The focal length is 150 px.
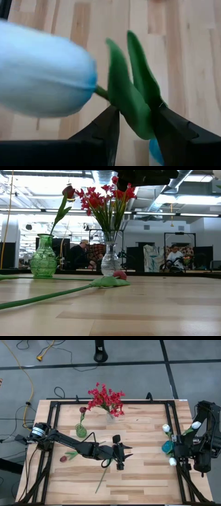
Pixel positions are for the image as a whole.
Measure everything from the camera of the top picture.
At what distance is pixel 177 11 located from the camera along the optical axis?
1.188 ft

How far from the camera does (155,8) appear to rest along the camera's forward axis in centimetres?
36.3

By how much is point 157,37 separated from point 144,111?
0.956ft

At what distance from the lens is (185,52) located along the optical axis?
1.105 ft

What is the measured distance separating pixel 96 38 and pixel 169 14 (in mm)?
191

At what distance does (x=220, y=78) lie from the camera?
0.323 m

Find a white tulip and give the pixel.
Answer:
[31,76]

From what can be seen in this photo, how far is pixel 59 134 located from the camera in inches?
11.64

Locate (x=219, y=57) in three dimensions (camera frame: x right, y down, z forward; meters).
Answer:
(0.262, -0.061, 0.334)

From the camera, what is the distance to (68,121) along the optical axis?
30.2cm

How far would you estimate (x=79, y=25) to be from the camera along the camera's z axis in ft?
1.149

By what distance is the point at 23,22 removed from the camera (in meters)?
0.350

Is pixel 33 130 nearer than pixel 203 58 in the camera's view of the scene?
Yes

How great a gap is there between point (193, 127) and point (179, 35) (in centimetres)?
33.8

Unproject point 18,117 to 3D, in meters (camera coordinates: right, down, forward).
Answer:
(-0.179, 0.068, 0.303)

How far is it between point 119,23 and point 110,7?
1.88 inches

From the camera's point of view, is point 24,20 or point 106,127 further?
point 24,20

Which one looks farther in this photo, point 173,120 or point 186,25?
point 186,25
